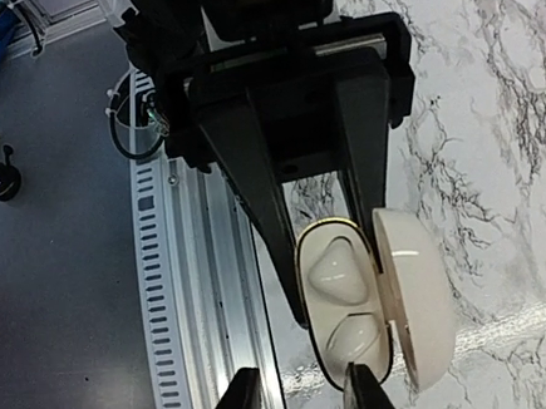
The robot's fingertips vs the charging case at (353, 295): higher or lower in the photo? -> lower
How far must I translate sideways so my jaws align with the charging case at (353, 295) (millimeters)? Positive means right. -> +13
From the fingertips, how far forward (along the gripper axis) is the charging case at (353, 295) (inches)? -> 1.0
